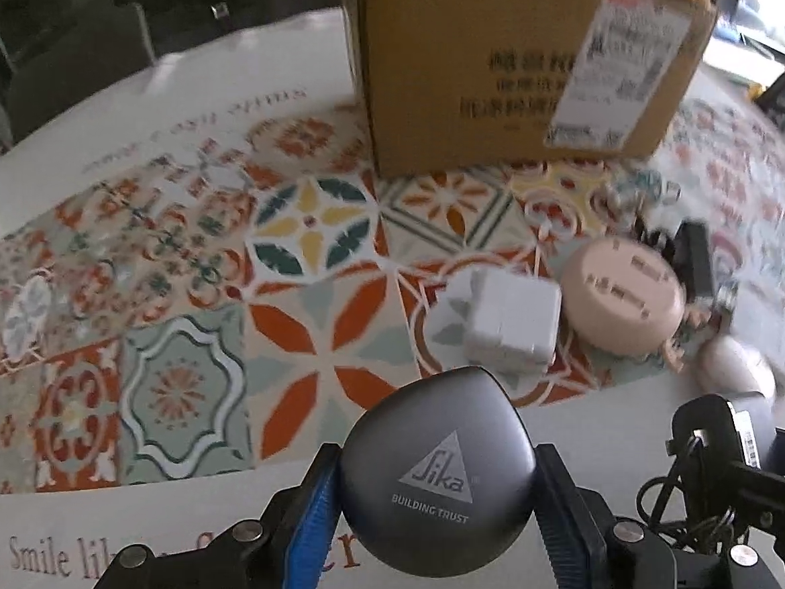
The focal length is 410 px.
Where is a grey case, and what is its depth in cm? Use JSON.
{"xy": [437, 484], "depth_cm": 8.3}
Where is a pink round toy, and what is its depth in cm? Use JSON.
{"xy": [622, 302], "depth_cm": 18.4}
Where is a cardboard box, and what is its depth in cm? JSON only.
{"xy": [522, 73], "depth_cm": 19.8}
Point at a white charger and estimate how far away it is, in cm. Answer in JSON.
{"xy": [508, 322], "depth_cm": 18.5}
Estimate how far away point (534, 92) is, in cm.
21.2
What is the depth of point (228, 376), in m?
0.198
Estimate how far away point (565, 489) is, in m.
0.079
